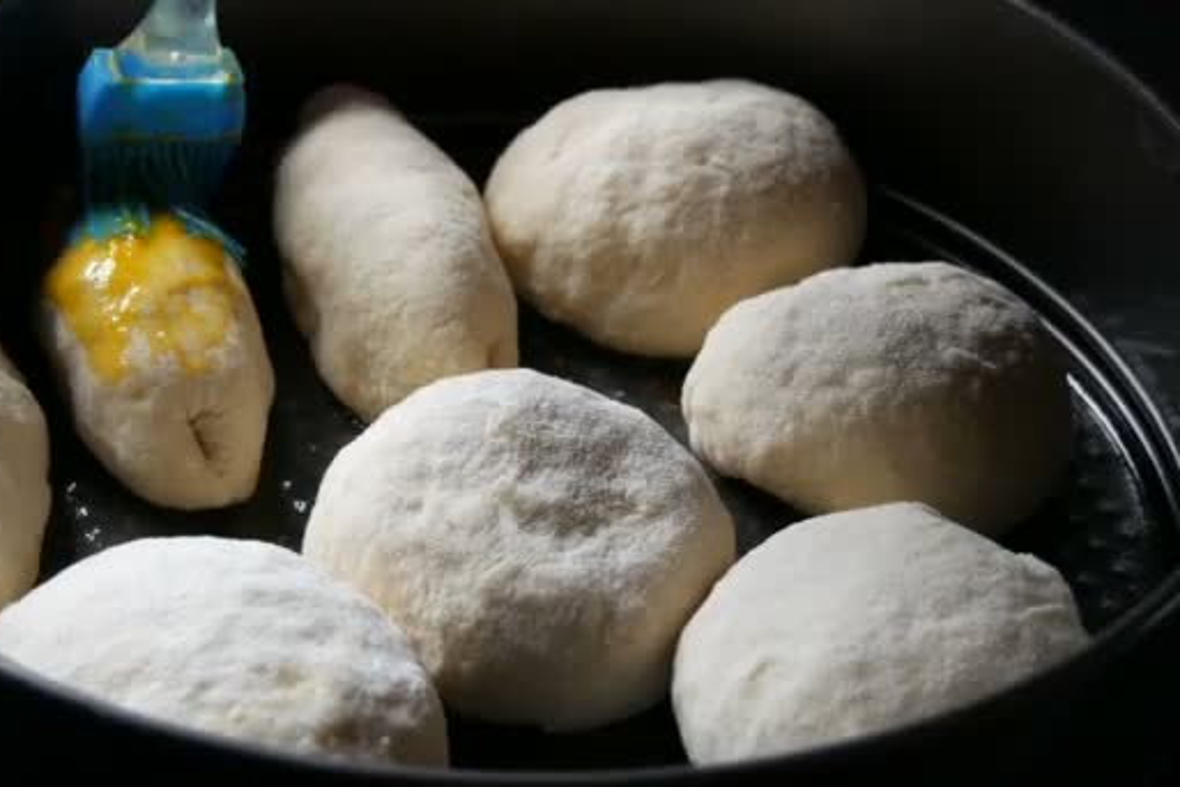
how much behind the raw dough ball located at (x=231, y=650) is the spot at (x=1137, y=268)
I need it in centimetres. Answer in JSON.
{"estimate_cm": 12.6}
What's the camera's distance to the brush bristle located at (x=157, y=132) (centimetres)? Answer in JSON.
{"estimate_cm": 55.9}
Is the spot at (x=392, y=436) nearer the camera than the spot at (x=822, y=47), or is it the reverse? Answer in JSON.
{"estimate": "spot at (x=392, y=436)"}
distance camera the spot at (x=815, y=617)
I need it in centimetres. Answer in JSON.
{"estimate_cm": 46.4}
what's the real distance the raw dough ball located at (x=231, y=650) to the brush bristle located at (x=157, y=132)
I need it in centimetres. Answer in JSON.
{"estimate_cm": 15.7}
